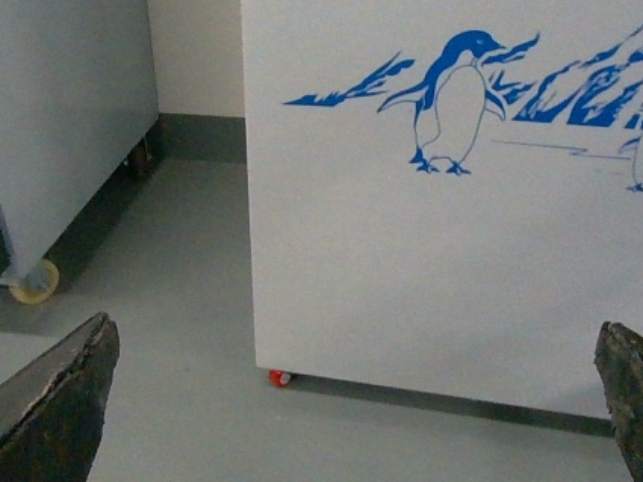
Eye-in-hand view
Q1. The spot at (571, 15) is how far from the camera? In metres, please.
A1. The camera sees the spot at (571, 15) at a depth of 0.413 m.

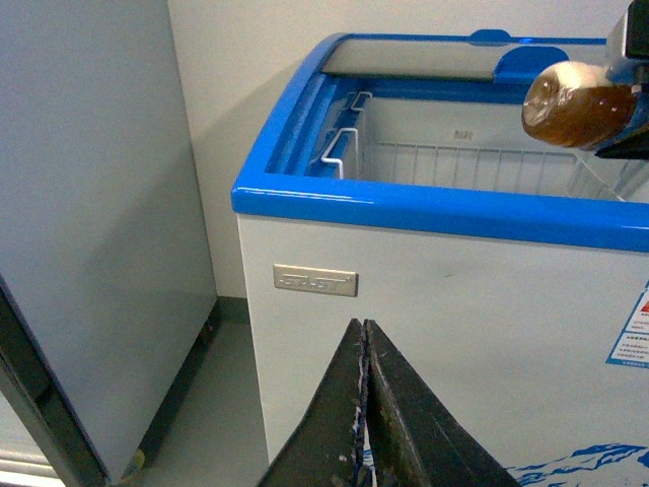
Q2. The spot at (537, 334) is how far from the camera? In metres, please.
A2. The camera sees the spot at (537, 334) at a depth of 0.327 m.

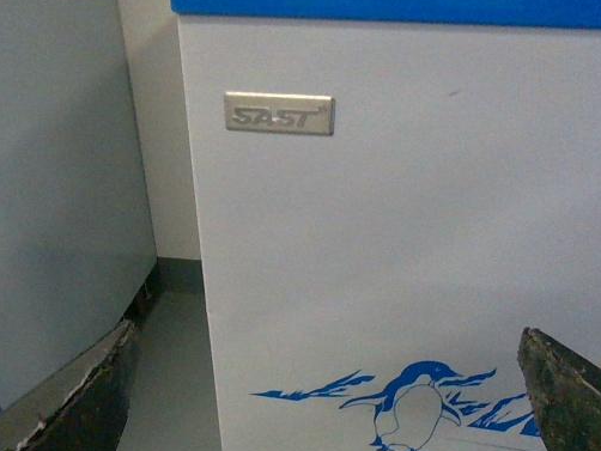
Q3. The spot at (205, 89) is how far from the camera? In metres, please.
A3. The camera sees the spot at (205, 89) at a depth of 0.314 m.

